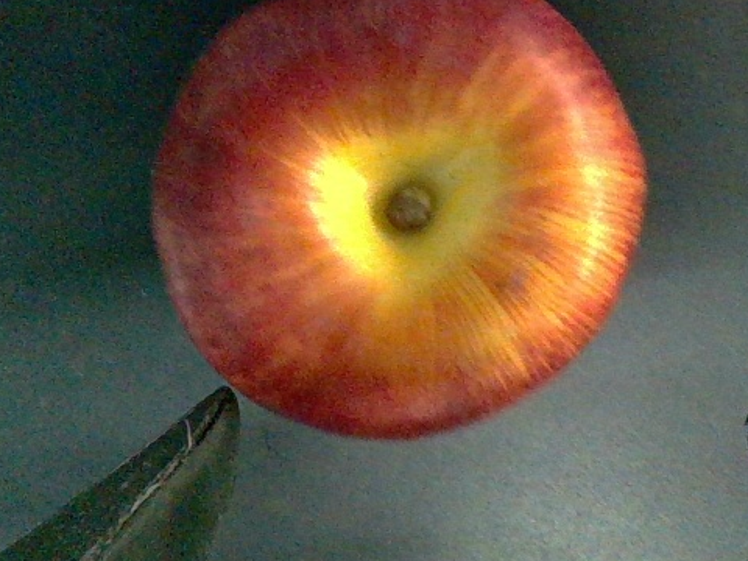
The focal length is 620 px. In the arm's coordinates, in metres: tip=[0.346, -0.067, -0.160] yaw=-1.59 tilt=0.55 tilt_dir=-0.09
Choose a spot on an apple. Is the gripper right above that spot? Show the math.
Apple: at (399, 183)
Where the gripper would land: (491, 414)
Error right in the picture ≈ -0.016 m
Error up in the picture ≈ 0.035 m
Picture right, in the arm's axes = (cos(yaw), sin(yaw)) = (cos(-1.59), sin(-1.59)) = (-0.019, -1.000)
Picture up, in the arm's axes = (-sin(yaw), cos(yaw)) = (1.000, -0.019)
Move = error right × picture right + error up × picture up = -0.016 × (-0.019, -1.000) + 0.035 × (1.000, -0.019) = (0.035, 0.015) m
New position = tip + move = (0.346, -0.067) + (0.035, 0.015) = (0.381, -0.052) m
Length of the move = √(0.035² + 0.015²) = 0.038 m
Lined up (within 0.02 m)? 0.038 ≥ 0.02, so no
